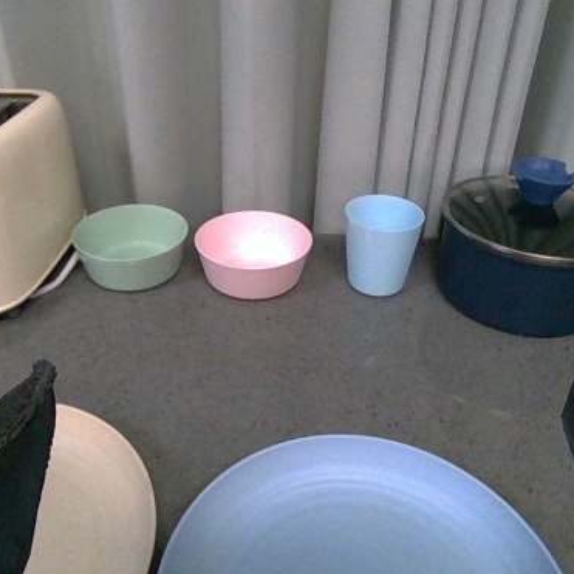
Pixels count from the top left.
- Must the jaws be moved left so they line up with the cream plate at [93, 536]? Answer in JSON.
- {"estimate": true}
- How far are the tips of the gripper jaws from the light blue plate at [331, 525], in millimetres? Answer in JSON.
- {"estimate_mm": 327}
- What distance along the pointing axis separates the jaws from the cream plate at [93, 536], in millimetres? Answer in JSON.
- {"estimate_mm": 162}
